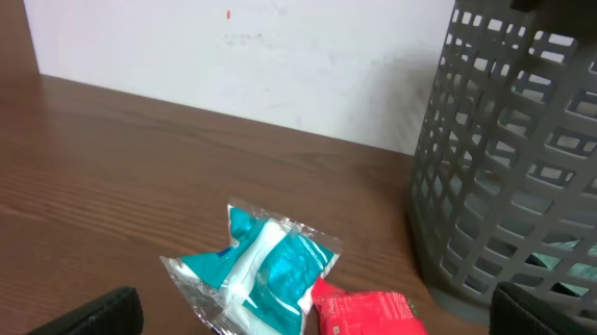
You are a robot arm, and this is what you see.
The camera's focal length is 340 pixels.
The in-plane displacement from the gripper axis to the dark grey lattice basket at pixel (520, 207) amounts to 15 cm right and 4 cm down.
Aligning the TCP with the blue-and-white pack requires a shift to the left.
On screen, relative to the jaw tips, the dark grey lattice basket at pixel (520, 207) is higher.
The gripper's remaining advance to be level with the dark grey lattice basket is 13 cm.
